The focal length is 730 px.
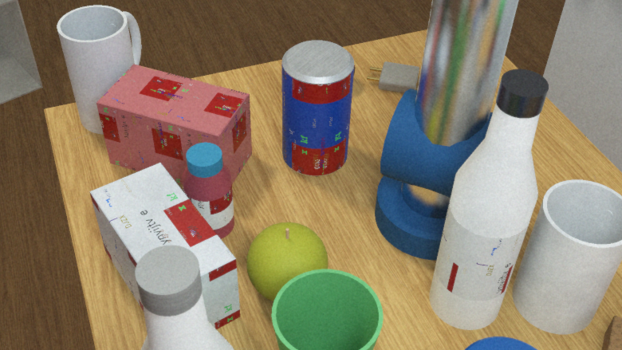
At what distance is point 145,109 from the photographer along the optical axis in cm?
67.2

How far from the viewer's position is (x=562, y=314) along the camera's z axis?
581mm

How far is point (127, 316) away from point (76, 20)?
1.015 ft

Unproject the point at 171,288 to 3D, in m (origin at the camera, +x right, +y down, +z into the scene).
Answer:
(-0.065, 0.052, 0.341)

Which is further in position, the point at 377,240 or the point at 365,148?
the point at 365,148

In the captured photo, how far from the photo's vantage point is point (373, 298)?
51.5 cm

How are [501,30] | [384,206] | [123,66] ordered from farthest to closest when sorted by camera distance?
1. [123,66]
2. [384,206]
3. [501,30]

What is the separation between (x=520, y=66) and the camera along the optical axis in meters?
2.447

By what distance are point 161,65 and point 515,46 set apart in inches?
47.85

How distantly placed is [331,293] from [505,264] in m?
0.132

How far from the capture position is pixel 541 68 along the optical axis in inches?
96.08

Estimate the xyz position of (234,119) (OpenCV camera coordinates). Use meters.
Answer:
(-0.070, -0.051, 0.675)

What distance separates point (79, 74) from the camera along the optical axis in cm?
71.4

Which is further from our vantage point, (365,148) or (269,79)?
(269,79)

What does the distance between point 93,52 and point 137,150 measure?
10.1 cm

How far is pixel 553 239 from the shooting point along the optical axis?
21.31 inches

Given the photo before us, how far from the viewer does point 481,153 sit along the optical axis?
500mm

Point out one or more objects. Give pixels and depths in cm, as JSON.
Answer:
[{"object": "bottle", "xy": [210, 186], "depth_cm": 62.0}, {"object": "mug", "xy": [568, 264], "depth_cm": 54.3}, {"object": "box", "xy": [165, 220], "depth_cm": 57.8}]
